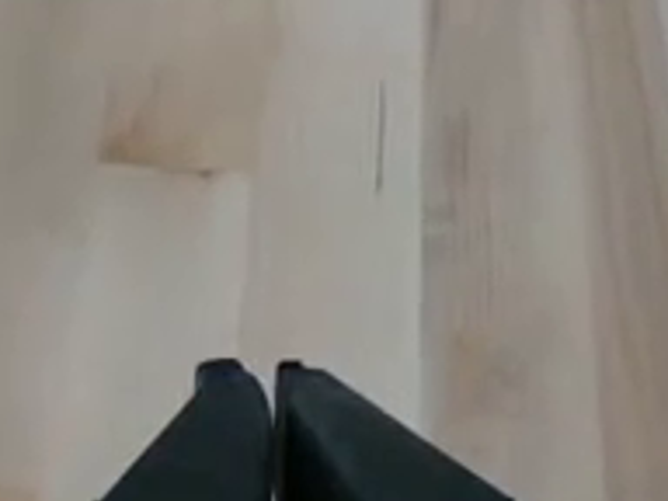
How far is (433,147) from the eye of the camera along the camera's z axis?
0.320m

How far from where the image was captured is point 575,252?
31.1 cm

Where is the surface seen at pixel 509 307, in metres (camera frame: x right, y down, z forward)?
(0.044, 0.015, 0.300)

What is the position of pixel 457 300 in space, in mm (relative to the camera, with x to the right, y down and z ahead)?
(31, 13, 299)

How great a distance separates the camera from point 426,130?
323 mm

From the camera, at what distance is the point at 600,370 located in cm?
29.5

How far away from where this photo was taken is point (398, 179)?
0.315 meters

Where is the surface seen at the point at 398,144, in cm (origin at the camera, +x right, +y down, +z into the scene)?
(1.7, -3.0, 32.0)

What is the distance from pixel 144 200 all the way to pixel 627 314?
129mm

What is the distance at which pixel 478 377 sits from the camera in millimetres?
290

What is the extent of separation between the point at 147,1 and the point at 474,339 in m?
0.139

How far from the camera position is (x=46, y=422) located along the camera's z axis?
27.0 cm

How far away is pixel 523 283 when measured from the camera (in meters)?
0.304

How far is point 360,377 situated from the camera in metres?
0.286

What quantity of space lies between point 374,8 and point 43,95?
0.103m
